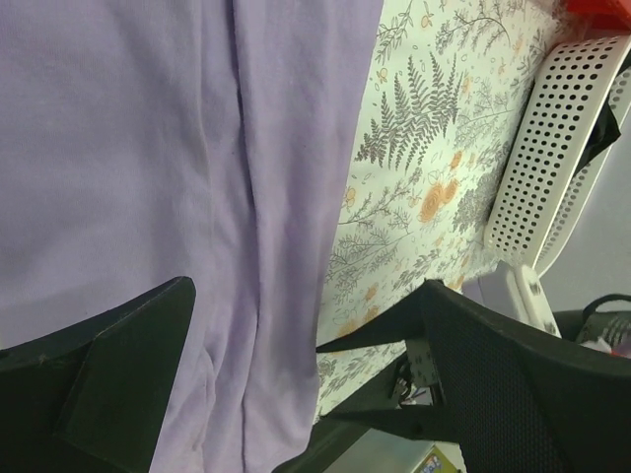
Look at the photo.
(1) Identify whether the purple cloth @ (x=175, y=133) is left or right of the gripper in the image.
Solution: left
